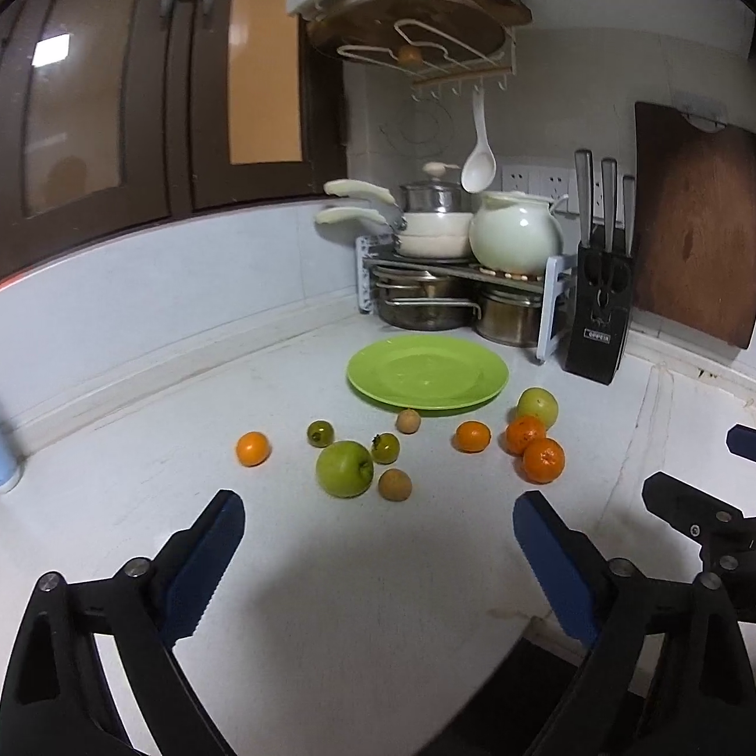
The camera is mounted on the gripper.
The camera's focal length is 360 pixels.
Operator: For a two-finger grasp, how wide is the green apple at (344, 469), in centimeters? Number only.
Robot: 5.0
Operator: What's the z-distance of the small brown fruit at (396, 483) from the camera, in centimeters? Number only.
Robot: 29.8
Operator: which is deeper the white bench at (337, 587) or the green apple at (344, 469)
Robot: green apple
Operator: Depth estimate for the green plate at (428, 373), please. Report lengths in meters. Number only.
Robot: 0.506
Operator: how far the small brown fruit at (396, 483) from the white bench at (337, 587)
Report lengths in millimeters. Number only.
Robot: 103
